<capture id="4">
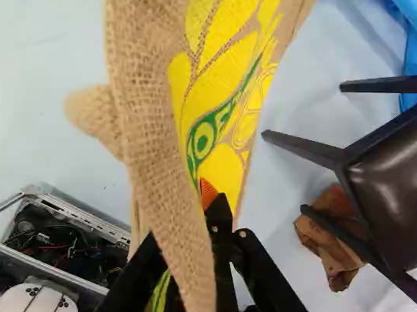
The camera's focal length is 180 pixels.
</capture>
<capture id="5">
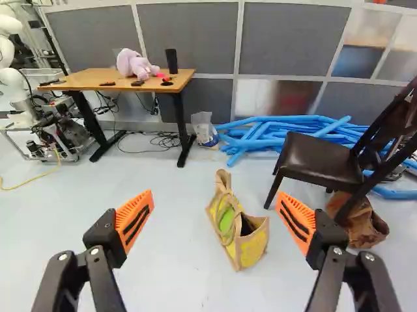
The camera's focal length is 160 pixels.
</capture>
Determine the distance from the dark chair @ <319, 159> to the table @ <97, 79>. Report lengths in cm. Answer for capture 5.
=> 156.8
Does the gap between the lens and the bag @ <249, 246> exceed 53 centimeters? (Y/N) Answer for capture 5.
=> Y
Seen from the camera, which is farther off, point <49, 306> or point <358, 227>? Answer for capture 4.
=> point <358, 227>
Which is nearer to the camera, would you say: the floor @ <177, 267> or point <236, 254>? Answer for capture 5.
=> point <236, 254>
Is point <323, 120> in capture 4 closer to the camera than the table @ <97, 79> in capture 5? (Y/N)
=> Y
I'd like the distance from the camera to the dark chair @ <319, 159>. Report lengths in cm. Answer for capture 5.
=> 87.9
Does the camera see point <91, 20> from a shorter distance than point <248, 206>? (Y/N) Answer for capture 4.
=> Y
